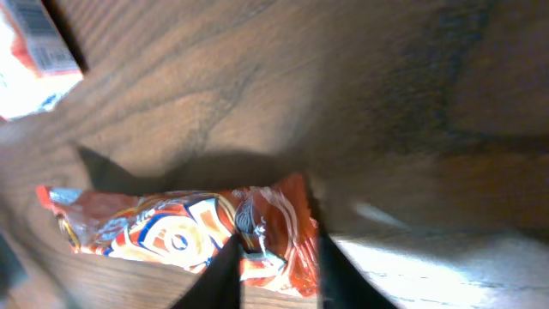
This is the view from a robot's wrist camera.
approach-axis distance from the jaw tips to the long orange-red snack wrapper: 0.7 inches
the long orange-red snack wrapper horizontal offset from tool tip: Left 1.6 inches
